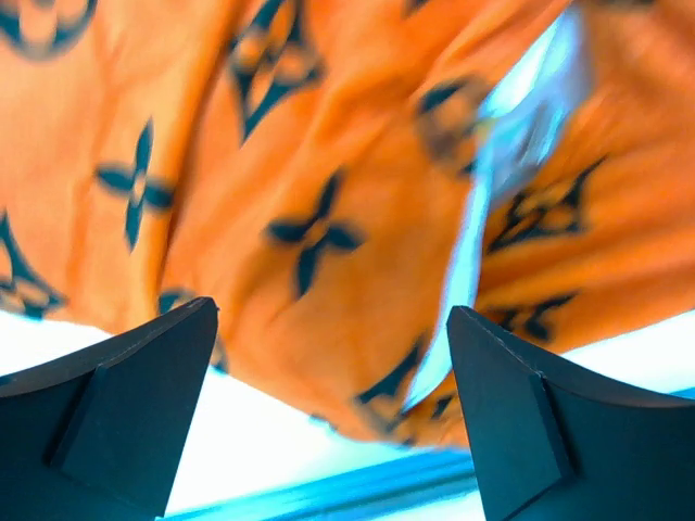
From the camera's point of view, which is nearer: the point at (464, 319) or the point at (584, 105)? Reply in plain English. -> The point at (464, 319) is the nearer one.
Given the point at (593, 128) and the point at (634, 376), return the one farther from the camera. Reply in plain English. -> I think the point at (634, 376).
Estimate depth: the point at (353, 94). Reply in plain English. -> About 21.4 centimetres from the camera.
